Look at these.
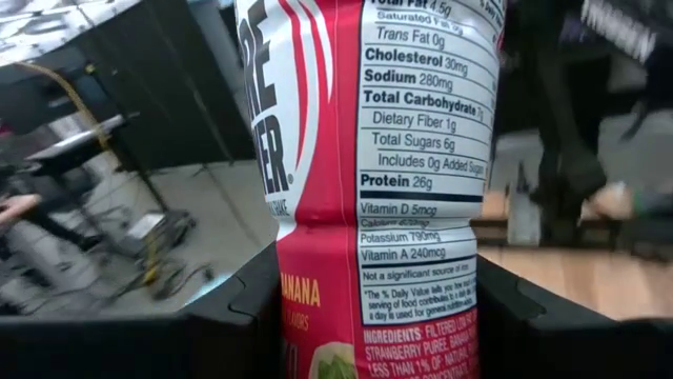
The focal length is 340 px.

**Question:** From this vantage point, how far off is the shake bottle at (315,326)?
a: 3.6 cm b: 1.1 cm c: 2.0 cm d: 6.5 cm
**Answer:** d

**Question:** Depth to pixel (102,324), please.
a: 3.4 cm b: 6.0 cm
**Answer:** a

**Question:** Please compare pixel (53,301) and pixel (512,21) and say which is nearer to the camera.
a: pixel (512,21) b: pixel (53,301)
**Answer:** a

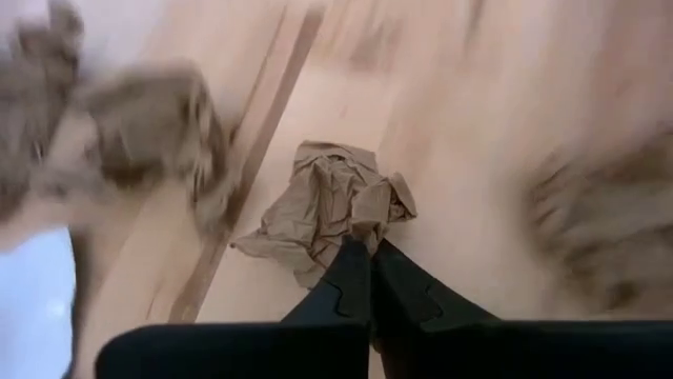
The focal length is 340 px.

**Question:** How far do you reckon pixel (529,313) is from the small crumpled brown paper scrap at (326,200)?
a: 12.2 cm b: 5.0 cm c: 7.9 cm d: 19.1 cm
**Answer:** c

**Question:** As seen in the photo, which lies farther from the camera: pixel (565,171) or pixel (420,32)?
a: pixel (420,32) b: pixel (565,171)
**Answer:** a

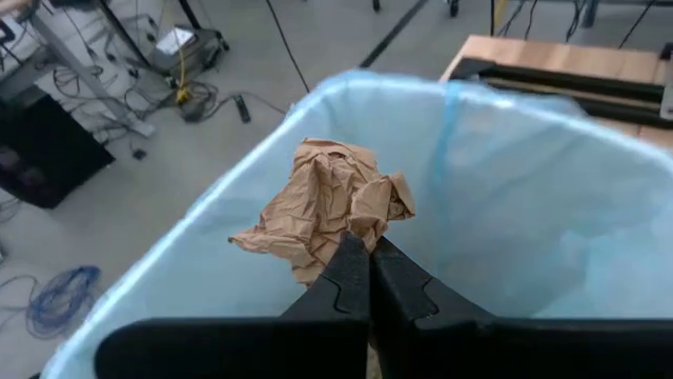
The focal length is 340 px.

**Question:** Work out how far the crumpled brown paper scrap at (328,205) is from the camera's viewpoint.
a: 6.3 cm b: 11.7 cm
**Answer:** b

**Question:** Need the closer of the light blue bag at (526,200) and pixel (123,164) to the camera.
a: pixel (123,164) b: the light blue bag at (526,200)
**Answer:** b

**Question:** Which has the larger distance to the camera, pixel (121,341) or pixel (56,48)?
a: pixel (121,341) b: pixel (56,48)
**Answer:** b

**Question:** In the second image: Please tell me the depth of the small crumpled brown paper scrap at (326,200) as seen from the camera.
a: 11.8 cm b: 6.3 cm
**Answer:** a

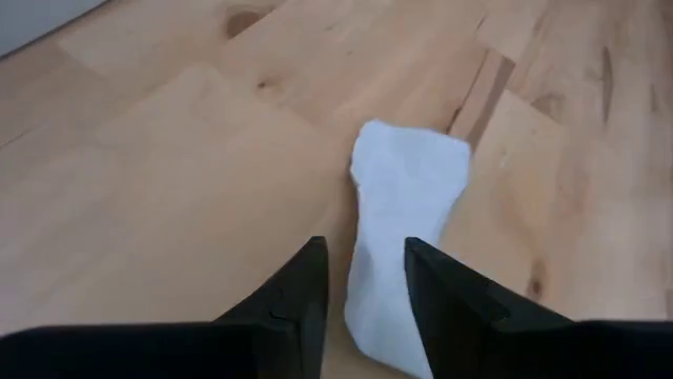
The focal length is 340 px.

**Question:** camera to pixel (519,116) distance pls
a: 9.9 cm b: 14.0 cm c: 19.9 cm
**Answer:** c

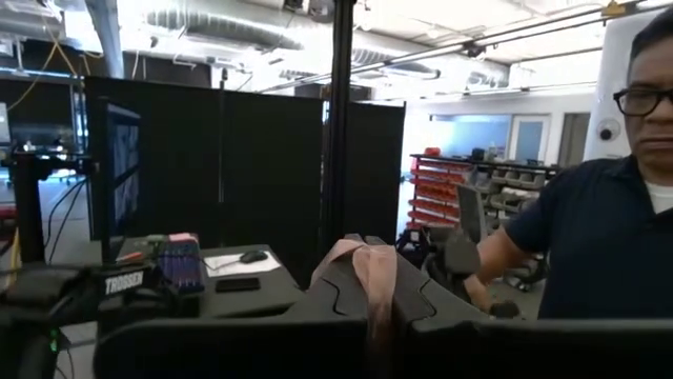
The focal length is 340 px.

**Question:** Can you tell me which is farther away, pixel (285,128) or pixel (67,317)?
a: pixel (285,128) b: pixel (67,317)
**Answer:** a

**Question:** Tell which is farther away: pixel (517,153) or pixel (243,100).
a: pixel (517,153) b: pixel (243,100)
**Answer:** a

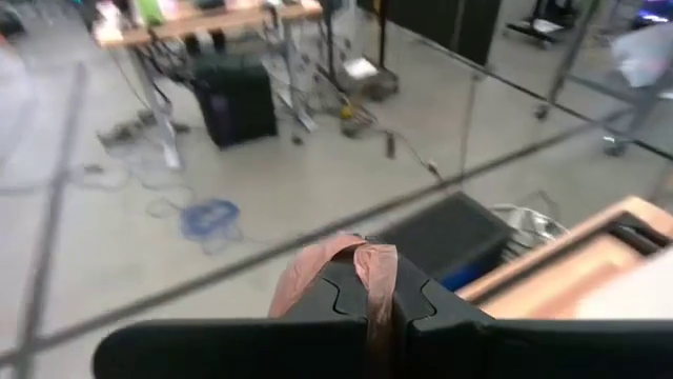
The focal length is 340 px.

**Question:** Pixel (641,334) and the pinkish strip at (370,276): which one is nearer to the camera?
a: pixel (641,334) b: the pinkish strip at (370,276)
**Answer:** a

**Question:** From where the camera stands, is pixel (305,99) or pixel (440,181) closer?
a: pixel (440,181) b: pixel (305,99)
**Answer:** a

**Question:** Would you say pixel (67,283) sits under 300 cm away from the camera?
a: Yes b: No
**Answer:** a

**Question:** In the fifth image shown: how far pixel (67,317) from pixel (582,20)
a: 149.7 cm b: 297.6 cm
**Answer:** b

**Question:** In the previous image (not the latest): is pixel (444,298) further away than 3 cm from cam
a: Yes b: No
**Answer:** a

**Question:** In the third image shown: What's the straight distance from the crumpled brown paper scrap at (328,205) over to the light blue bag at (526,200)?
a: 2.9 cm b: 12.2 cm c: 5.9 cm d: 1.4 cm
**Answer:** b

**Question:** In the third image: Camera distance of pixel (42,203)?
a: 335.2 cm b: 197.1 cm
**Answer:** b

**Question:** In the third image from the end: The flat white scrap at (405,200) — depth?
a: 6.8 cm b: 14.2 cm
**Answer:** b

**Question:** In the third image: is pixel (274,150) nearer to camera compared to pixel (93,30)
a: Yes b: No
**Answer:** a

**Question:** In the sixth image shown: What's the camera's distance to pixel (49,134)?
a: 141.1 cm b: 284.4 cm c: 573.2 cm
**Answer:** b

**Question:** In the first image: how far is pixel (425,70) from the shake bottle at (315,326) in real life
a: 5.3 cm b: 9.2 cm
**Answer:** a

